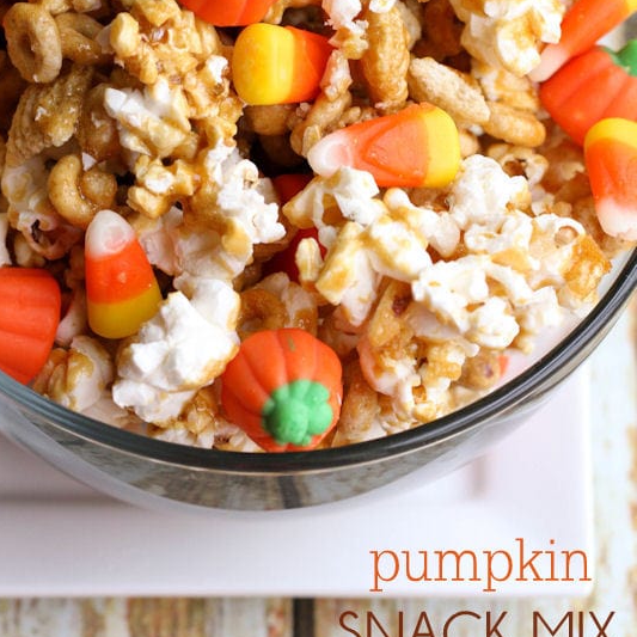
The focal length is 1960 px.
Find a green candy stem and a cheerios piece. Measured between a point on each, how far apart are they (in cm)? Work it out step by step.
Green candy stem: at (296, 412), depth: about 28.4 cm
Cheerios piece: at (34, 42), depth: about 29.9 cm
Difference across the image: about 6.8 cm
Depth difference = 29.9 - 28.4 = 1.5 cm
Distance = sqrt(difference across the image^2 + depth difference^2) = sqrt(6.8^2 + 1.5^2) = 7.0 cm
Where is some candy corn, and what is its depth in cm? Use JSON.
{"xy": [394, 148], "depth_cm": 29.8}
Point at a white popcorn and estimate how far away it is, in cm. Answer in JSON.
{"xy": [178, 350], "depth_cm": 28.8}
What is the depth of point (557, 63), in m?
0.32
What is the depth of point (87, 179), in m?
0.30
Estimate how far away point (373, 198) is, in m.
0.30
